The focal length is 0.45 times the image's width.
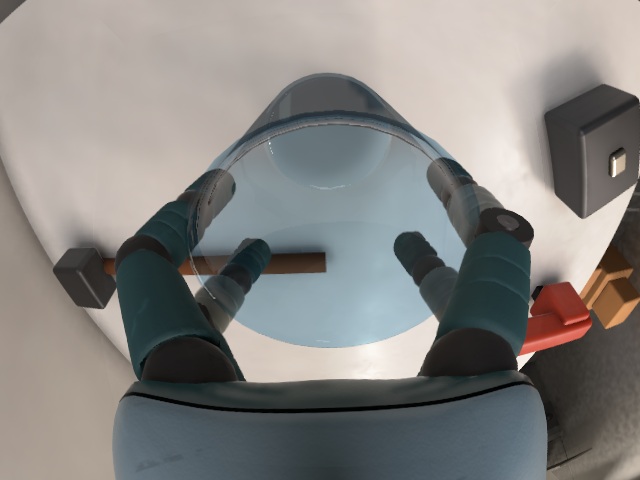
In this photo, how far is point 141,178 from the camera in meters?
0.21

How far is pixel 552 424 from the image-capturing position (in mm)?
1789

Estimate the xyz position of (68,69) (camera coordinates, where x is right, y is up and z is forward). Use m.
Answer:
(-0.202, 0.137, 0.140)

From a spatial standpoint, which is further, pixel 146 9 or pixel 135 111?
pixel 135 111

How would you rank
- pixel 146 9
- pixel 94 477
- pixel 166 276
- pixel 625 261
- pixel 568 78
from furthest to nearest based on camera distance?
1. pixel 625 261
2. pixel 94 477
3. pixel 568 78
4. pixel 146 9
5. pixel 166 276

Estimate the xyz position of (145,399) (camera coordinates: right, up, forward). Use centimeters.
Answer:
(-2.5, -2.3, 3.2)

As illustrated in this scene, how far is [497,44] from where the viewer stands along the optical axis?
14.2cm

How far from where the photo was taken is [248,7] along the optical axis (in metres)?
0.14

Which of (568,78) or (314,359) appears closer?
(568,78)

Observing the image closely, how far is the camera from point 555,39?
5.11 inches

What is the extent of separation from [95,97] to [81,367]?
0.37 m

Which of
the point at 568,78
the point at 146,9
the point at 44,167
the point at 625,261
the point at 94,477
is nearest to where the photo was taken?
the point at 146,9

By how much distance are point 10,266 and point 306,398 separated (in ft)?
1.27

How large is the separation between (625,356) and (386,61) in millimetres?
2785

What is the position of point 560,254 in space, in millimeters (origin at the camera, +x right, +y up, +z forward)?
(287, -17, 261)

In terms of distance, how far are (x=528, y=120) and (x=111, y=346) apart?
612mm

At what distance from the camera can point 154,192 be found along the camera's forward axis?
0.21 metres

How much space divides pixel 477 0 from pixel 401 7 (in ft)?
0.18

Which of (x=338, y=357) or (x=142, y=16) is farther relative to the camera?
(x=338, y=357)

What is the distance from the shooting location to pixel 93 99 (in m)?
0.16

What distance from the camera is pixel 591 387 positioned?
1518 millimetres

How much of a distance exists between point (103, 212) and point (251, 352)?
253 millimetres

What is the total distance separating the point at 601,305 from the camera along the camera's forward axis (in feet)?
4.09
